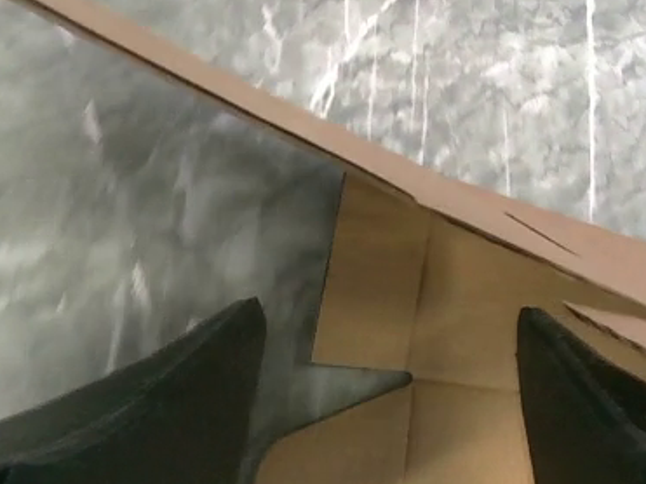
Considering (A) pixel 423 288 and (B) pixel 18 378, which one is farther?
(A) pixel 423 288

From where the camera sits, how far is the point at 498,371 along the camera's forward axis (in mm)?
211

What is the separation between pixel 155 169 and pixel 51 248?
0.031 metres

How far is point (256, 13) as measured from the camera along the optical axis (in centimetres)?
19.5

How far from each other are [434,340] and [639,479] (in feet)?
0.454

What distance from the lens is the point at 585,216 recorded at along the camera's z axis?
0.784 feet

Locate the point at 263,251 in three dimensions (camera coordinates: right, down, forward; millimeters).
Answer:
(-15, 3, 186)

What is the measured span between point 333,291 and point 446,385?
0.152 ft

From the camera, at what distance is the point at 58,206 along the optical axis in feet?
0.547

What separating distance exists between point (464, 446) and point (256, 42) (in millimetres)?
132

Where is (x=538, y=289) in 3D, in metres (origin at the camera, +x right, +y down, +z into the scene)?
(0.071, 0.016, 0.218)

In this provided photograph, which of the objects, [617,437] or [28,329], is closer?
[617,437]

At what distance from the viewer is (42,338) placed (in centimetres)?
16.1

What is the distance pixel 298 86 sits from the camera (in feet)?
0.647

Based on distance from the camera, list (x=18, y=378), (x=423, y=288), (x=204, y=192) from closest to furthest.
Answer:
1. (x=18, y=378)
2. (x=204, y=192)
3. (x=423, y=288)

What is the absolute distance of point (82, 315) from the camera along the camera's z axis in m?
0.165

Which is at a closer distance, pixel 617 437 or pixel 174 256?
pixel 617 437

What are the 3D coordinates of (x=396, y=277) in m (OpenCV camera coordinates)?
(0.022, 0.010, 0.200)

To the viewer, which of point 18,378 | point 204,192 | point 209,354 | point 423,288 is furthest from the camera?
point 423,288

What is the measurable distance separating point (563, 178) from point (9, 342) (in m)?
0.178

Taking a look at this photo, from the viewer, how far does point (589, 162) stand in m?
0.243

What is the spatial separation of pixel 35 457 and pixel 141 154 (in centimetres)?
11.5

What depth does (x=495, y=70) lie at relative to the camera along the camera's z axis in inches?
9.06
